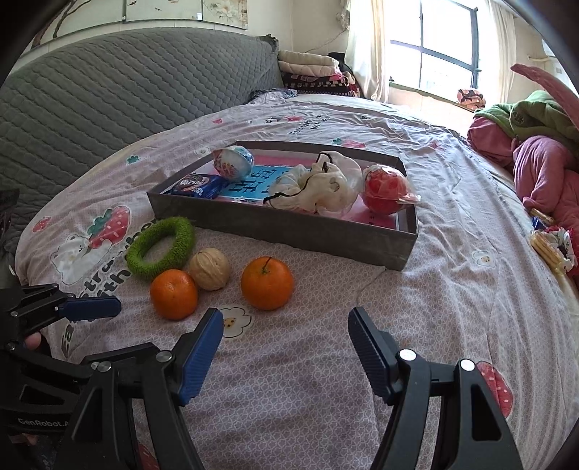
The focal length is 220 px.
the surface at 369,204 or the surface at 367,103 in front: the surface at 369,204
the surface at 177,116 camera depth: 0.758 m
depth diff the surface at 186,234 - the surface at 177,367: 0.122 m
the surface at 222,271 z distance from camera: 0.168 m
